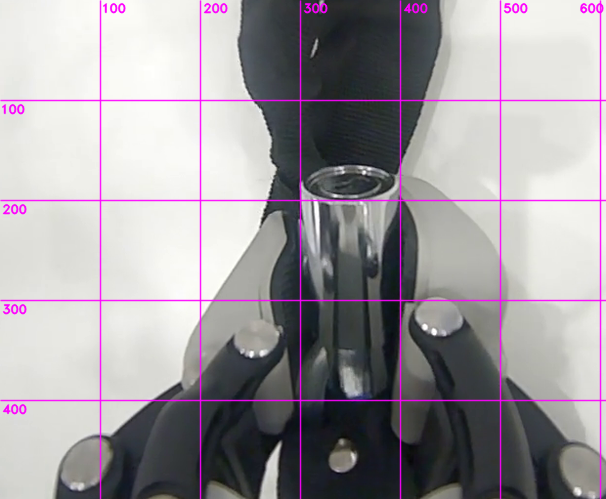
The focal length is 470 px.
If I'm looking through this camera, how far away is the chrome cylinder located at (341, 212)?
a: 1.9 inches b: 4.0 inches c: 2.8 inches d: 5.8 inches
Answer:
b
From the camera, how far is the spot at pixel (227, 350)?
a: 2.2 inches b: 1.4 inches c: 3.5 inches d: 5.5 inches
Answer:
c
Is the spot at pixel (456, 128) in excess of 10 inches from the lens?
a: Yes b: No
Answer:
b
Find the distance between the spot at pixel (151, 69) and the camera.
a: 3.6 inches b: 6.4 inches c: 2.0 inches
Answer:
b
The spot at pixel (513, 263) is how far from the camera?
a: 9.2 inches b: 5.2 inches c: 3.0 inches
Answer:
b
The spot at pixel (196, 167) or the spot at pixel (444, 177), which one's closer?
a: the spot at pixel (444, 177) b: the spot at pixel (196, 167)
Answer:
a
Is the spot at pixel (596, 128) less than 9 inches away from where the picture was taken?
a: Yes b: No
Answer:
a
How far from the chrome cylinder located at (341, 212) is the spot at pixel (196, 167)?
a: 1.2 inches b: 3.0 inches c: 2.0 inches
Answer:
b
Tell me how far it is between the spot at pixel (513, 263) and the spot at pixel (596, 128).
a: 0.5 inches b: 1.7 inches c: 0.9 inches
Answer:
b
